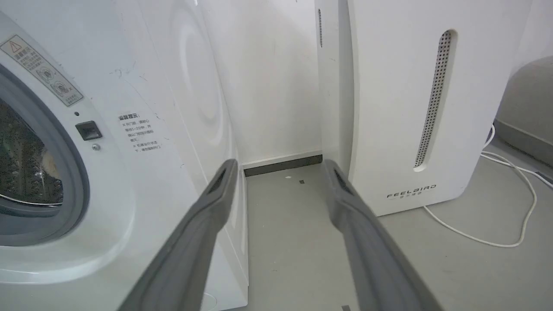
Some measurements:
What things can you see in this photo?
A white front-loading washing machine, a white appliance with a slotted grille, a white cable, a grey floor and two gripper fingers are in view.
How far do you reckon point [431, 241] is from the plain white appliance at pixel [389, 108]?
About 405 millimetres
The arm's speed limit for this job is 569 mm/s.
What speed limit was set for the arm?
569 mm/s
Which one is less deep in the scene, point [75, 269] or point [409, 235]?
Point [75, 269]
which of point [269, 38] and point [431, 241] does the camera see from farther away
Point [269, 38]
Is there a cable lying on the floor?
Yes, a white one.
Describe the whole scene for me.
A gripper points toward a narrow gap between two white machines standing on a grey floor. The one on the left has a round door like a front-loading washer, and the one on the right has a tall perforated slot on its front. A pale wall with a dark strip along its base is behind them, and a thin cable curves over the floor on the right.
